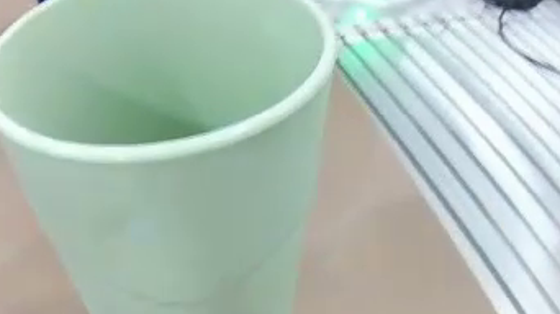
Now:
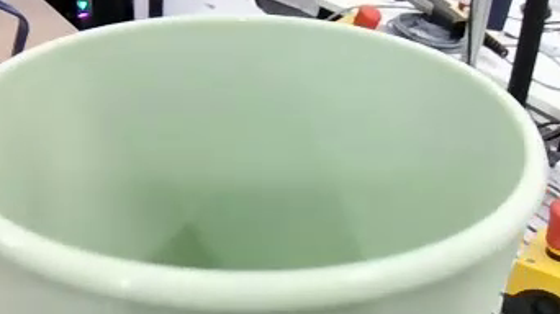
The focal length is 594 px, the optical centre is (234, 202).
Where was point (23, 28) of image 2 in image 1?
out of view
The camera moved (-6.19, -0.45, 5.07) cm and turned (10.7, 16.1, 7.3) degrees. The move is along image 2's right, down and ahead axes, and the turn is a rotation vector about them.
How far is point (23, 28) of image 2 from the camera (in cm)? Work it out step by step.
Same point in image 1: out of view, so can't triangulate
Estimated depth ~ 34.8 cm
